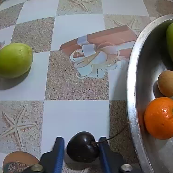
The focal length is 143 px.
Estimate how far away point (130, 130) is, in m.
0.099
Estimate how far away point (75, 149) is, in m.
0.116
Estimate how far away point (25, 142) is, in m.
0.140
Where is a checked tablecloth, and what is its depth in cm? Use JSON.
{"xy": [71, 26], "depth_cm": 16.7}
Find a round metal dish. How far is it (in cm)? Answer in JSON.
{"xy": [134, 75], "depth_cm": 10.8}
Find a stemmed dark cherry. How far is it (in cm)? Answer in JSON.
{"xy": [83, 147], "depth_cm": 11.4}
